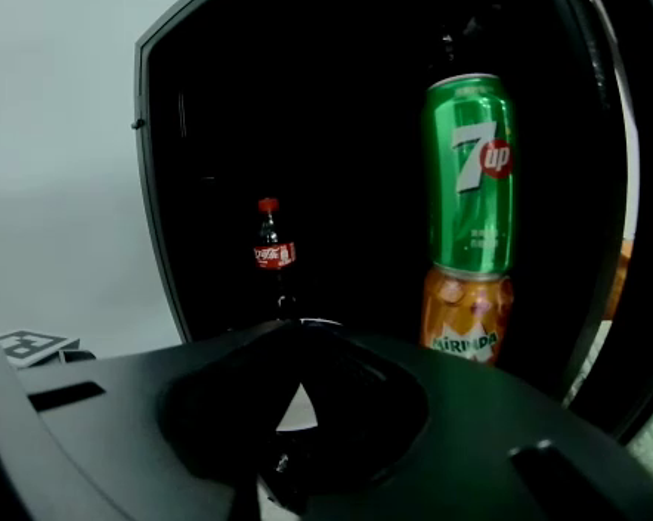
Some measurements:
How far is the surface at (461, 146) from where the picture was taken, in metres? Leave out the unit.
0.101

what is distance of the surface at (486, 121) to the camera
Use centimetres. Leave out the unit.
8.9

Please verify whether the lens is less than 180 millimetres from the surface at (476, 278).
Yes.

